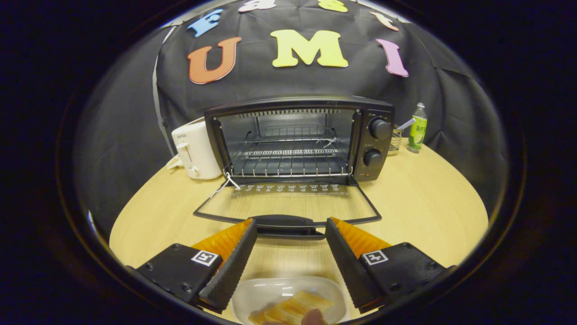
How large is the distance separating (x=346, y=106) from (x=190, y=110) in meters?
0.759

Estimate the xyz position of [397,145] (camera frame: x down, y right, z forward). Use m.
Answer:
(-0.076, 0.351, 0.386)

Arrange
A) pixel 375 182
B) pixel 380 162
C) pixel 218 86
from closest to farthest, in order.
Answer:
pixel 380 162
pixel 375 182
pixel 218 86

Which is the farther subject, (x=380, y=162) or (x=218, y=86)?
(x=218, y=86)

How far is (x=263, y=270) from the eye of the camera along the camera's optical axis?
134 mm

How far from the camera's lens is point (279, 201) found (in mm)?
260

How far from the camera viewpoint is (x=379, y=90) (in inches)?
20.75

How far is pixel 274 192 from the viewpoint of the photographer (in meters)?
0.288

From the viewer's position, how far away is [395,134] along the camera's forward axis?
37.0cm

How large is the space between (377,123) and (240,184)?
0.309 meters

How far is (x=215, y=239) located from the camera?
3.59 inches

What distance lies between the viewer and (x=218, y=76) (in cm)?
49.3

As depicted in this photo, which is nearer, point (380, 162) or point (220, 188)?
point (380, 162)

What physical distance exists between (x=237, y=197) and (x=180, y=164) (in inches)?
12.95

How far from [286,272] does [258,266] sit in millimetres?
38

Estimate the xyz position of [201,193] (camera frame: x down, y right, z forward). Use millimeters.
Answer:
(78, -217, 288)

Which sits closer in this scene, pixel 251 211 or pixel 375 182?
pixel 251 211

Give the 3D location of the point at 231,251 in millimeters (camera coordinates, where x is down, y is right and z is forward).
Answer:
(72, -45, 80)

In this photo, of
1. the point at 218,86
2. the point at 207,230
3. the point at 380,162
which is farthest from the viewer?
the point at 218,86

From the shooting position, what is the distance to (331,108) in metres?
0.205

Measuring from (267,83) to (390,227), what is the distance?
694mm

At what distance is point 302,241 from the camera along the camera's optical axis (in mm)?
180

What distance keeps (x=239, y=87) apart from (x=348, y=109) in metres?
0.555
